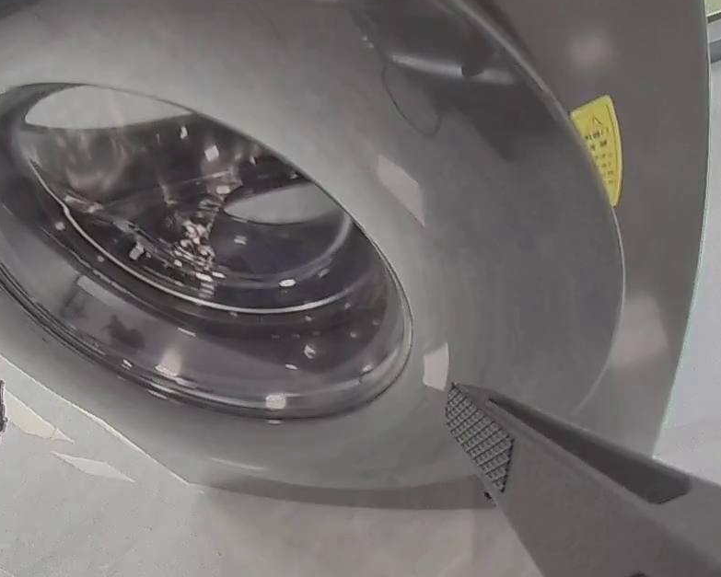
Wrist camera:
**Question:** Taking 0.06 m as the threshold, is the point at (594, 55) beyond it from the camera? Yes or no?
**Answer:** Yes.

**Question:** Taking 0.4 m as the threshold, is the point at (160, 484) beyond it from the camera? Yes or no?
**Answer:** Yes.

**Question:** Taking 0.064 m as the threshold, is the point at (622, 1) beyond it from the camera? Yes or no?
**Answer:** Yes.

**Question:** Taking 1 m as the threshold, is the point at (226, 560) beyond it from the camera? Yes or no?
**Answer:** No.

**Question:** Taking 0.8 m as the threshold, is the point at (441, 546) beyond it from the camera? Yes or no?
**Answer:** No.

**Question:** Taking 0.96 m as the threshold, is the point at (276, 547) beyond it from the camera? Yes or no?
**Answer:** No.

